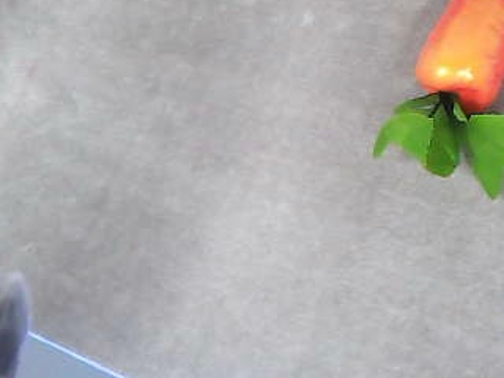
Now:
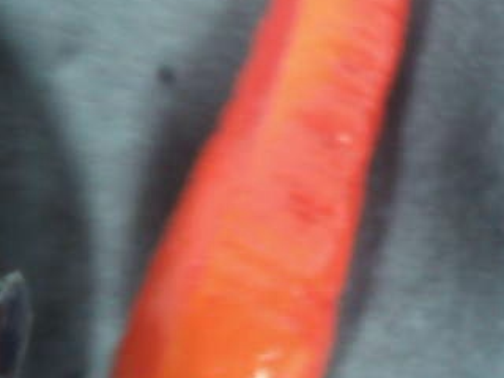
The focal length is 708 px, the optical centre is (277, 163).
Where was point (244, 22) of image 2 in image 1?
out of view
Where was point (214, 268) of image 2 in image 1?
[466, 14]
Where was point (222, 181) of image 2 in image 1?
out of view
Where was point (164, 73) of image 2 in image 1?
out of view
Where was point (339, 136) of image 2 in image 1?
out of view
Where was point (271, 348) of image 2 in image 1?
[486, 41]
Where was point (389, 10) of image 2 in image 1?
out of view
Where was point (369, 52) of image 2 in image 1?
out of view
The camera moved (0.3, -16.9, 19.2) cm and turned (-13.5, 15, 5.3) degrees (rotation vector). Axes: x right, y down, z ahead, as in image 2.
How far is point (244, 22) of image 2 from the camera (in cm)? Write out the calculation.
In image 1: out of view, so can't triangulate
Depth by eye ≈ 16.3 cm
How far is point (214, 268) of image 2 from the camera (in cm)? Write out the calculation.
In image 1: (466, 14)
Lens distortion: small
Corrected for the turn = (466, 14) rotated by (13.5, -15, -5.3) degrees = (260, -175)
Shift in y = -175 − 268 = -443 px
Pixels from centre = -175 − 163 = -338 px
Depth = (focal length × move down − pixels from centre × move ahead) ÷ shift = (708 × (-16.9) − (-338) × 19.2) ÷ (-443) = (-11965.2 − (-6489.6)) ÷ (-443) = -5475.6 ÷ (-443) = 12.4 cm
